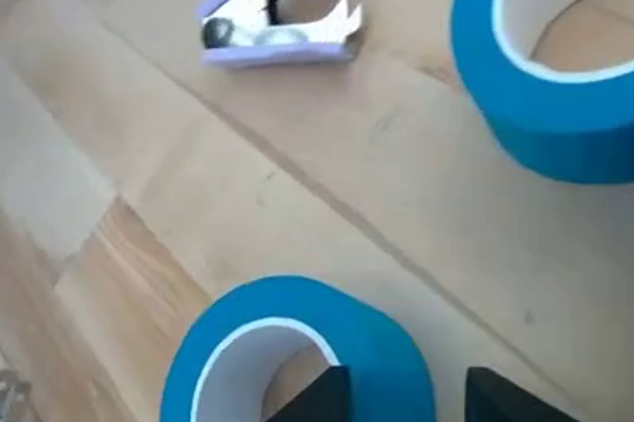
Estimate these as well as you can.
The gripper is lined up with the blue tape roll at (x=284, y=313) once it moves 26 mm left and 10 mm up.
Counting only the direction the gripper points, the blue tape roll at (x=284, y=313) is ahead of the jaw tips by 16 mm.
